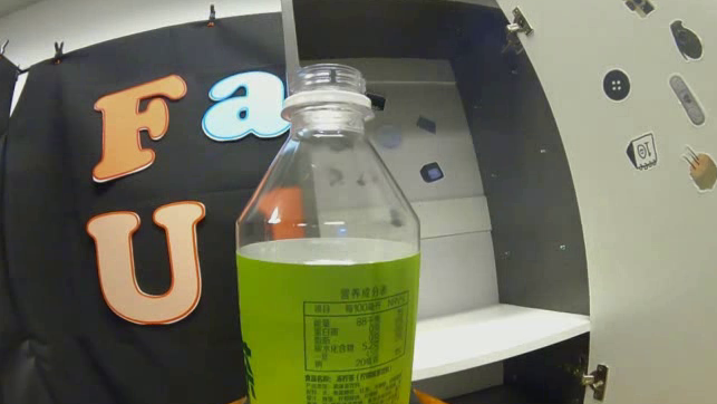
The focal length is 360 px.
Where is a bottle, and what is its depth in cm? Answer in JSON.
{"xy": [327, 225], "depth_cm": 9.7}
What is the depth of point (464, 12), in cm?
47.0
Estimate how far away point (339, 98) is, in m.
0.110
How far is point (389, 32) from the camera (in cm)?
55.4
